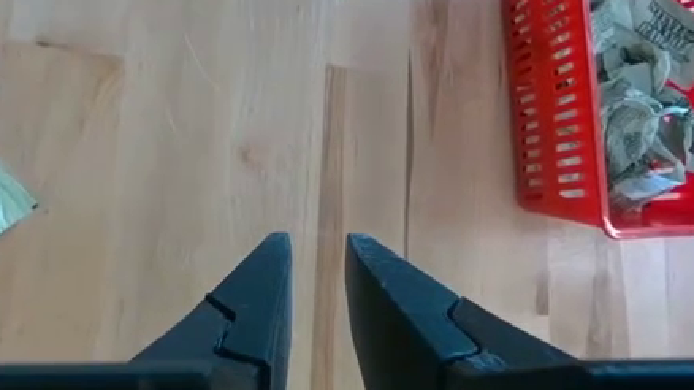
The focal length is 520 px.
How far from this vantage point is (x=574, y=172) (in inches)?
9.36

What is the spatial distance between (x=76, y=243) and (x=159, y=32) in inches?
3.54

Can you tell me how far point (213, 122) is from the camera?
208 millimetres

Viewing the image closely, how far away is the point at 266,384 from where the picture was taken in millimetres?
66

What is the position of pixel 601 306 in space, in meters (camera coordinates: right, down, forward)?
(0.134, 0.059, 0.298)

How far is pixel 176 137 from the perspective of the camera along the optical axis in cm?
20.1

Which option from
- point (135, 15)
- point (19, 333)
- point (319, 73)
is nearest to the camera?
point (19, 333)

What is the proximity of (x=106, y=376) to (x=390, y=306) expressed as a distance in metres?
0.05

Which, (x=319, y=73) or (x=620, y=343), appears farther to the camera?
(x=620, y=343)

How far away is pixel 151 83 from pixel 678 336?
1.046ft

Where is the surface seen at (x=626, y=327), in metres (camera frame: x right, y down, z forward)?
(0.150, 0.072, 0.305)

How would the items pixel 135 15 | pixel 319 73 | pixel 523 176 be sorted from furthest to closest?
pixel 523 176
pixel 319 73
pixel 135 15

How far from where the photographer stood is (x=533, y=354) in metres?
0.06

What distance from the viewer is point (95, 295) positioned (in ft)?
0.60

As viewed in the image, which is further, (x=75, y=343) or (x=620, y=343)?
(x=620, y=343)

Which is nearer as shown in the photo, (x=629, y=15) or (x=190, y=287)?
(x=190, y=287)

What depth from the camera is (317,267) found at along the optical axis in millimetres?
225

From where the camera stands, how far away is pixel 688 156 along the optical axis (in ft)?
0.89

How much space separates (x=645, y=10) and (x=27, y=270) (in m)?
0.32

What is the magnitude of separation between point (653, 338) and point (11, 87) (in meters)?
0.34

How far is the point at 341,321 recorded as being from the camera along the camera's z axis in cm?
22.8

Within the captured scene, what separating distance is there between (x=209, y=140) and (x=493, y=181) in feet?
0.48

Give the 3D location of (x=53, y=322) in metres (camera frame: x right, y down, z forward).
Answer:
(-0.106, 0.046, 0.176)
